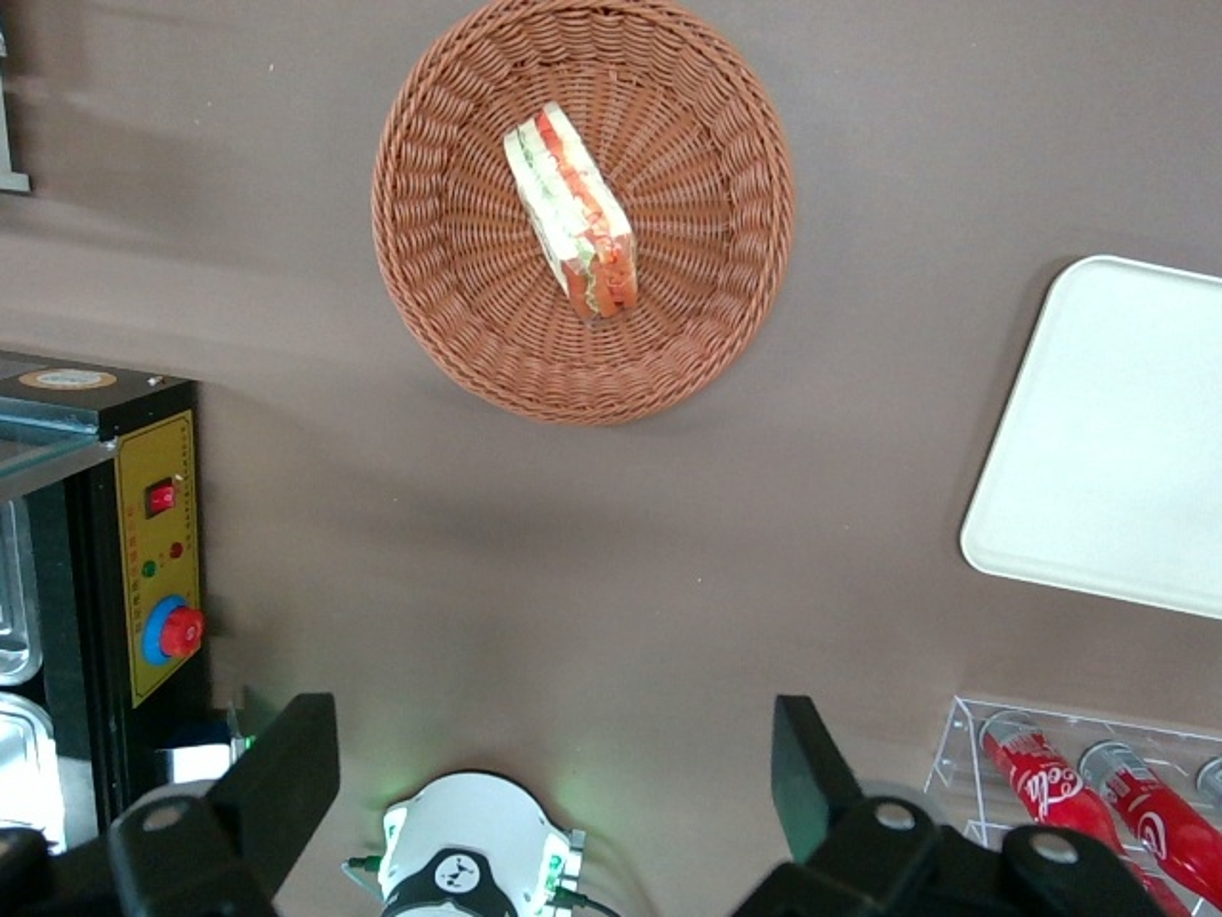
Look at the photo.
For the sandwich located at (579, 220) versus the red button located at (184, 625), the deeper object is the red button.
The length of the sandwich located at (579, 220) is about 0.146 m.
The true width of the sandwich located at (579, 220) is 0.051 m.
From the lens, the reddish-brown wicker basket located at (676, 123) is about 0.531 m away.
